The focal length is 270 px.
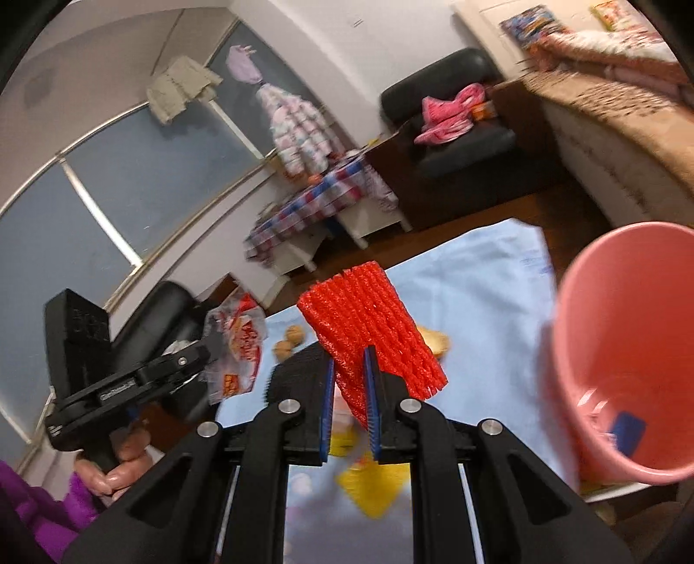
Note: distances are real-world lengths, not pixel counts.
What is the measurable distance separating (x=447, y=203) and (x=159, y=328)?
1741 mm

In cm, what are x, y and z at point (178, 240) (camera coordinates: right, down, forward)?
(-125.0, -34.1, 166.7)

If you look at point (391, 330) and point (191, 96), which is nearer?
point (391, 330)

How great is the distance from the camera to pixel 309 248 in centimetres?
213.4

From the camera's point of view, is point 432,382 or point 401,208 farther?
point 401,208

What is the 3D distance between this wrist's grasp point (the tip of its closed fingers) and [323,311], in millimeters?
28

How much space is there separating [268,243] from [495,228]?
6.228ft

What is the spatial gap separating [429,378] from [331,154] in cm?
184.7

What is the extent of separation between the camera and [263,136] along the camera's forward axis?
7.095ft

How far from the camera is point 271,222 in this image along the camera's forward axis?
1866 mm

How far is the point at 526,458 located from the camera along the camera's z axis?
0.050 m

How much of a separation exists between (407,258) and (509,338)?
120.2 cm

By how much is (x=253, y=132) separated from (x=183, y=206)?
1032mm

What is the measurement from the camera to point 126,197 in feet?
4.478

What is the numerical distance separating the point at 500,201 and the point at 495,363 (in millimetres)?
1214

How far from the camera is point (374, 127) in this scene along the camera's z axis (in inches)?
66.27

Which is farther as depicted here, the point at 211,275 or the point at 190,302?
the point at 211,275

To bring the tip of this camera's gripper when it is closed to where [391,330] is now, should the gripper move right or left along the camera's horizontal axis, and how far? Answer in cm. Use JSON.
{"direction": "right", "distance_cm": 2.2}

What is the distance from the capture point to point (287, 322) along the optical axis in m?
0.501

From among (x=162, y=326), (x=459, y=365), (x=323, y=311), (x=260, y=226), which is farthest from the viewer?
(x=260, y=226)

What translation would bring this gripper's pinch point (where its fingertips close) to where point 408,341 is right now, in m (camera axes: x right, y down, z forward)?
(0.032, -0.007, 0.011)

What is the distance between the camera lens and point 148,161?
4.960 ft

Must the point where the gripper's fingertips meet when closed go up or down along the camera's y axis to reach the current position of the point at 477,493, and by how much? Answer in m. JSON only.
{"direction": "down", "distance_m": 0.022}

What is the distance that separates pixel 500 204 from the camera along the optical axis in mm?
1144

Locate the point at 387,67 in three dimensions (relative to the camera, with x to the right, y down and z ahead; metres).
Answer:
(0.269, -1.502, 1.370)

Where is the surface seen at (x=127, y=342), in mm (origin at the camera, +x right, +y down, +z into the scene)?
(-1292, 326, 1143)

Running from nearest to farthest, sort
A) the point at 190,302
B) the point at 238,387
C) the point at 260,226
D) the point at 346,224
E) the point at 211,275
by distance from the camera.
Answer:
1. the point at 238,387
2. the point at 190,302
3. the point at 346,224
4. the point at 211,275
5. the point at 260,226
